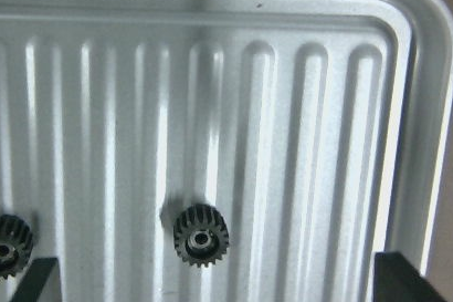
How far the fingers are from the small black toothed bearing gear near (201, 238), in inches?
1.5
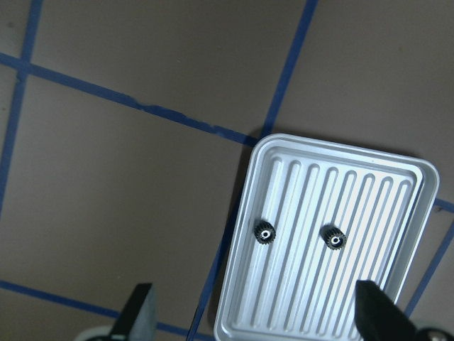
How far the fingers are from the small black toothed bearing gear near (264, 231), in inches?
7.3
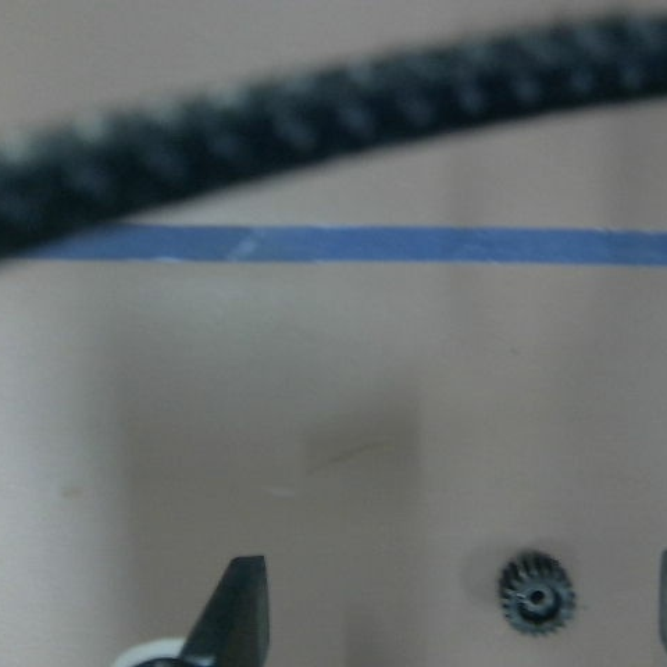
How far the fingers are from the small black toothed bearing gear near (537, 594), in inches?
1.9
